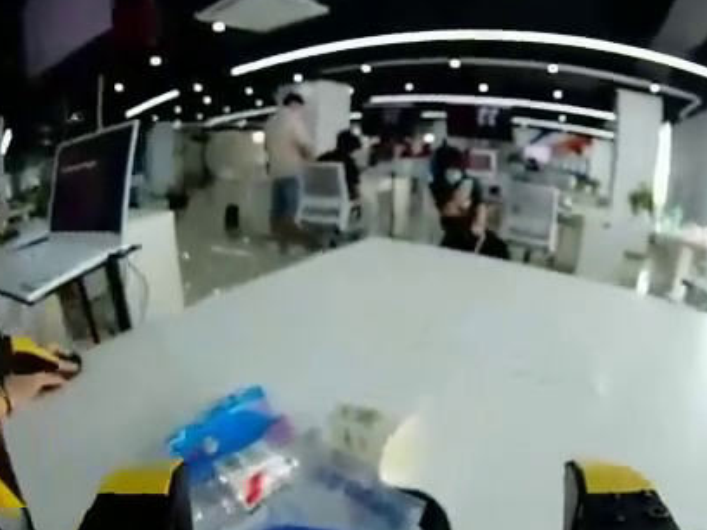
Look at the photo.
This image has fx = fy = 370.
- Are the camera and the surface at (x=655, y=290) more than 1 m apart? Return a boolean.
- True
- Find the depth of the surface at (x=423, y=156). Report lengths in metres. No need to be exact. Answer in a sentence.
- I'd say 3.5 m.
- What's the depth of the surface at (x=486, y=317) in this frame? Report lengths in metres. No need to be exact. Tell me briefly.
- Looks like 0.7 m.
